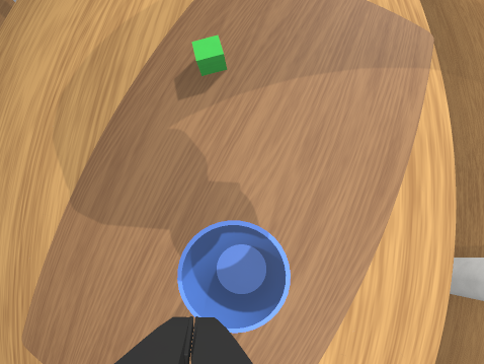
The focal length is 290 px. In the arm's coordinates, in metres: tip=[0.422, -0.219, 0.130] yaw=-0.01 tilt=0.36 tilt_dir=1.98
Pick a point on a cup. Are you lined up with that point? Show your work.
Cup: pixel (234, 275)
Going straight down, the gripper lands at: (229, 285)
Offset right in the image ≈ 0.005 m
Offset up in the image ≈ 0.009 m
Image right, in the arm's axes = (cos(yaw), sin(yaw)) = (cos(-0.01), sin(-0.01)) = (1.000, -0.010)
Image up, in the arm's axes = (-sin(yaw), cos(yaw)) = (0.010, 1.000)
Move = offset right · image right + offset up · image up = 0.005 · (1.000, -0.010) + 0.009 · (0.010, 1.000) = (0.005, 0.009) m
Goal = tip + move = (0.422, -0.219) + (0.005, 0.009) = (0.427, -0.210) m
Distance to move = √(0.005² + 0.009²) = 0.010 m
Lined up (within 0.02 m)? 0.010 < 0.02, so yes
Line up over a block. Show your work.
Block: pixel (210, 55)
Going straight down, the gripper lands at: (229, 285)
Offset right in the image ≈ -0.016 m
Offset up in the image ≈ 0.226 m
Image right, in the arm's axes = (cos(yaw), sin(yaw)) = (cos(-0.01), sin(-0.01)) = (1.000, -0.010)
Image up, in the arm's axes = (-sin(yaw), cos(yaw)) = (0.010, 1.000)
Move = offset right · image right + offset up · image up = -0.016 · (1.000, -0.010) + 0.226 · (0.010, 1.000) = (-0.014, 0.226) m
Goal = tip + move = (0.422, -0.219) + (-0.014, 0.226) = (0.408, 0.007) m
Distance to move = √((-0.014)² + 0.226²) = 0.226 m
Already lined up (within 0.02 m)? 0.226 ≥ 0.02, so no
